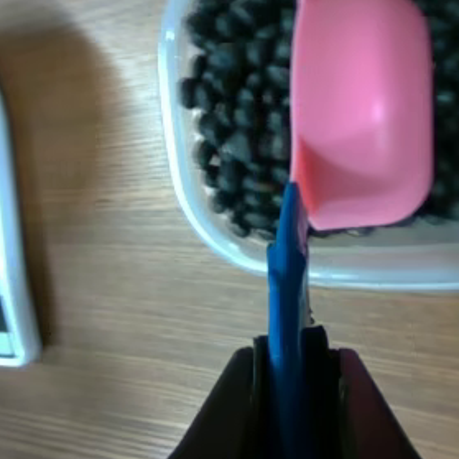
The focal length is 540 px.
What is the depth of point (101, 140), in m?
0.298
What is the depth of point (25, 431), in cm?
34.6
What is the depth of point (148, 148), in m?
0.284
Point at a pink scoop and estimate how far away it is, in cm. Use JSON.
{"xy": [362, 84], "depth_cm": 13.6}
